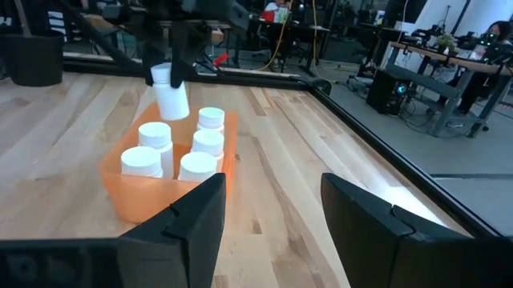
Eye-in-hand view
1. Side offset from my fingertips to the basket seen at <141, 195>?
left 114 millimeters
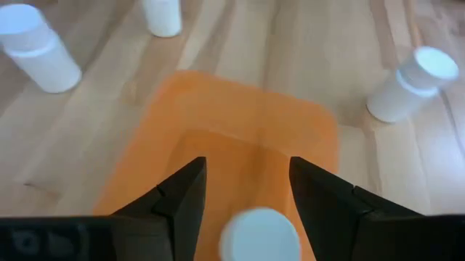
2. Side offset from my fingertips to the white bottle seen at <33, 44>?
left 168 millimeters
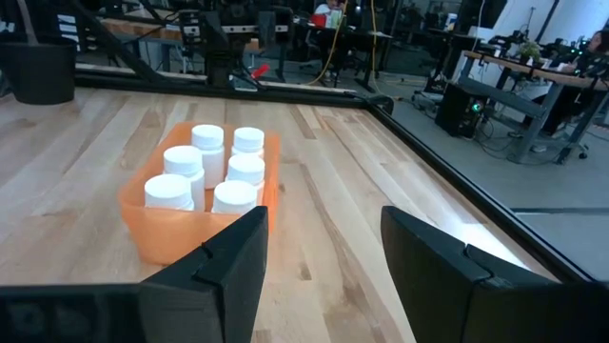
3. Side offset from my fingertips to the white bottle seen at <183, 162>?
left 120 millimeters
